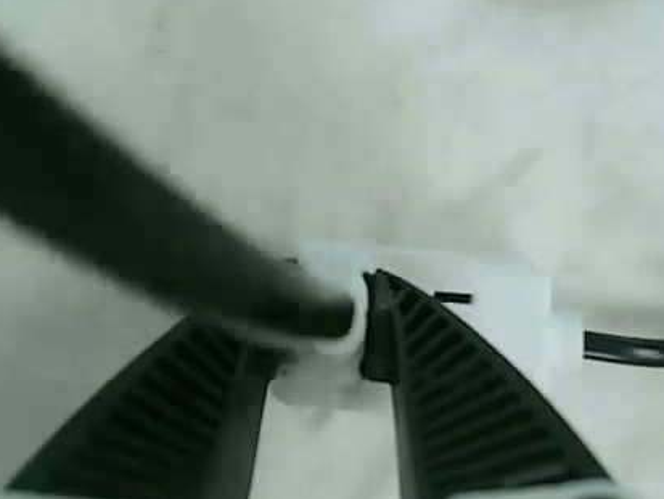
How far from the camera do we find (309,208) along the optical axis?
0.463 ft

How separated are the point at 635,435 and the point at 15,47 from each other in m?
0.141

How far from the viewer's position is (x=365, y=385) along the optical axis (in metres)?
0.129

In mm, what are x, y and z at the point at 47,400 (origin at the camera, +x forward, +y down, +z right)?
(140, 28, -53)

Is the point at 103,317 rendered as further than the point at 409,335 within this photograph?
Yes

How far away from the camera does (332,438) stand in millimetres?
140

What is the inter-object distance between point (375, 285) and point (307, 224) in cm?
2.1

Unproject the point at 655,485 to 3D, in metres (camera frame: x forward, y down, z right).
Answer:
(0.140, 0.045, 0.062)

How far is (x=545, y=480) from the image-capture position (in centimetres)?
8.5

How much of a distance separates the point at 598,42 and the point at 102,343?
11.4 centimetres

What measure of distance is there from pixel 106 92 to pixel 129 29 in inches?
0.52

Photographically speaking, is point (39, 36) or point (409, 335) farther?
point (39, 36)

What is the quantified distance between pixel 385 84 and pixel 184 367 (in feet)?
0.227

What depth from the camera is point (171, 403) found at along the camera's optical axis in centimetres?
9.8

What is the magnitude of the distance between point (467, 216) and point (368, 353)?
3.7 cm

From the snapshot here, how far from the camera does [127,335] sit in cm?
14.0

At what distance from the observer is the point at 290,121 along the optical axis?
14.2 centimetres

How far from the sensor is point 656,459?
0.140 meters

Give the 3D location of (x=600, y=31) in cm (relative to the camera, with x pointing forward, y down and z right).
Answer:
(14.2, -4.4, 5.4)

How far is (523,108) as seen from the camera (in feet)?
0.464

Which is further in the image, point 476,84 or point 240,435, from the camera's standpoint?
point 476,84
